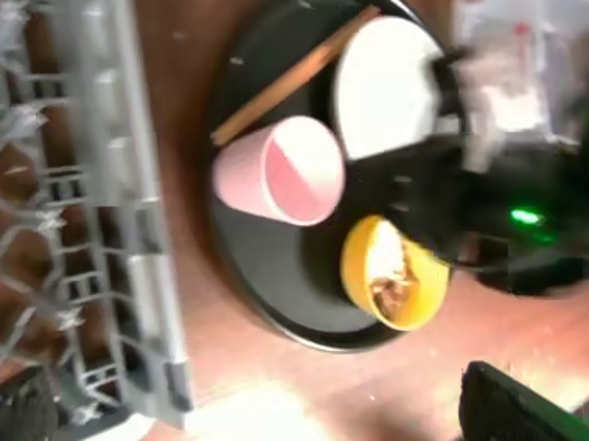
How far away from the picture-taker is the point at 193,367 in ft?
1.335

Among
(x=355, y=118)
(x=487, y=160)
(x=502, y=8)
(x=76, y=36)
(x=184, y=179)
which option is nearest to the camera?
(x=76, y=36)

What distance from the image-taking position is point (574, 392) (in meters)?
0.831

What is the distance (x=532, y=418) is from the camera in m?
0.074

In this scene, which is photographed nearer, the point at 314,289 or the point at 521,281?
the point at 314,289

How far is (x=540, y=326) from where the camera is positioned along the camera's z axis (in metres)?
0.758

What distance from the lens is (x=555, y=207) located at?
1.031 ft

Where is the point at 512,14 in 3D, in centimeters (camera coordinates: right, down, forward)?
(23.8, -22.7, 56.5)

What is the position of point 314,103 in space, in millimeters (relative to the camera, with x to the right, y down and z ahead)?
(18, -111, 477)

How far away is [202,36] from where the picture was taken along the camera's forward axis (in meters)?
0.405

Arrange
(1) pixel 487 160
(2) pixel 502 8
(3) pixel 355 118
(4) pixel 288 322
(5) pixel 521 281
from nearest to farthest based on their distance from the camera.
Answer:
1. (1) pixel 487 160
2. (4) pixel 288 322
3. (3) pixel 355 118
4. (2) pixel 502 8
5. (5) pixel 521 281

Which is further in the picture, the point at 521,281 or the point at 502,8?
the point at 521,281

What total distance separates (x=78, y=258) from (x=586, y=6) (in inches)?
26.56

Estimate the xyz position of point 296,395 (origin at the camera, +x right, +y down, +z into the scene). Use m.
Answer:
(0.001, 0.164, 0.475)

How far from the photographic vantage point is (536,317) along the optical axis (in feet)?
2.465

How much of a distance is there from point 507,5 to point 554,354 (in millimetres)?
515

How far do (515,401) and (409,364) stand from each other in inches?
20.60

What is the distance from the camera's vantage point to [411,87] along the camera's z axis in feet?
1.826

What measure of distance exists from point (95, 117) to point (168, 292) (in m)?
0.118

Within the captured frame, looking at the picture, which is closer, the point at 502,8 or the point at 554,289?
the point at 502,8

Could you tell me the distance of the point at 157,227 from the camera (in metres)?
0.278

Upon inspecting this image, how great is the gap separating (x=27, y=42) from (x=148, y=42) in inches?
3.57

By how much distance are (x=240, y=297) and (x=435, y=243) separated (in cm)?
17.5
